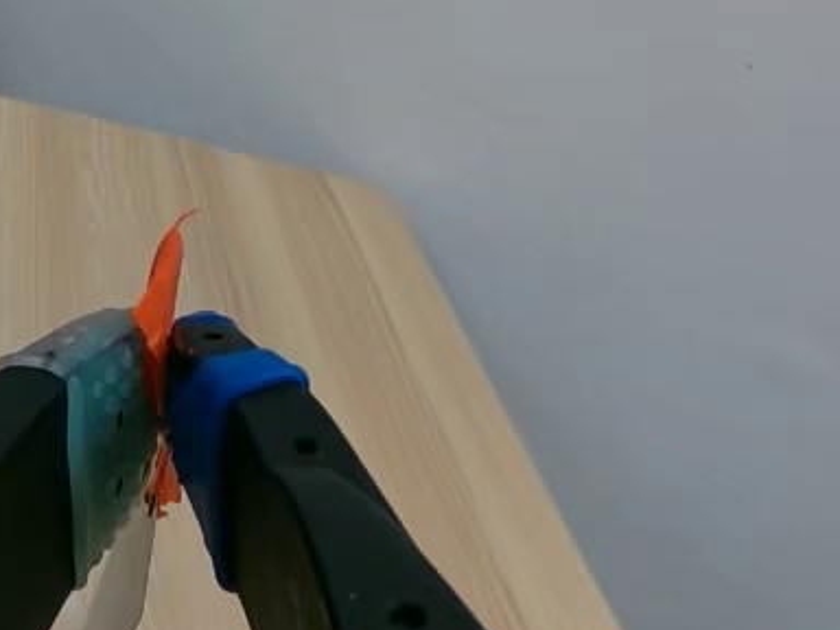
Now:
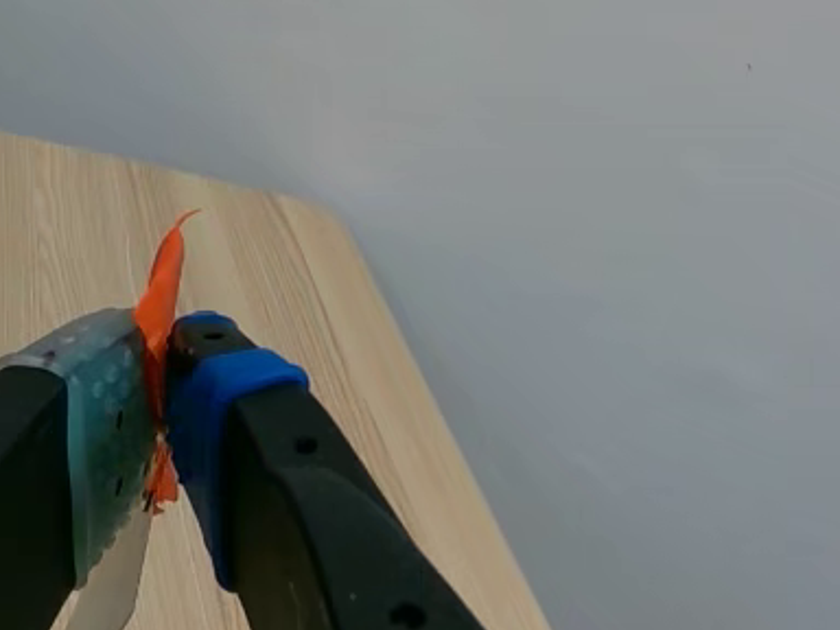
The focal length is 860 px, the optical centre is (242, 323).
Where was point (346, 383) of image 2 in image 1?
[401, 366]
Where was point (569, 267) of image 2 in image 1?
[627, 250]
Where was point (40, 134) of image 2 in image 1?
[83, 112]
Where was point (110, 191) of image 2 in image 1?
[158, 168]
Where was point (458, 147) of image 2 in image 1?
[513, 125]
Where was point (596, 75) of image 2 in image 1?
[661, 49]
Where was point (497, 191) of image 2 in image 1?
[553, 170]
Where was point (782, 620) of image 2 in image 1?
out of view
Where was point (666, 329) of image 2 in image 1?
[727, 314]
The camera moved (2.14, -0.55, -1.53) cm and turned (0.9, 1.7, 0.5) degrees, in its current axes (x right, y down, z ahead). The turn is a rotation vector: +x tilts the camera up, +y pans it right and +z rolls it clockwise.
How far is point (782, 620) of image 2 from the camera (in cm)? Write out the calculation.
Same point in image 1: out of view, so can't triangulate
Depth by eye ≈ 95.8 cm
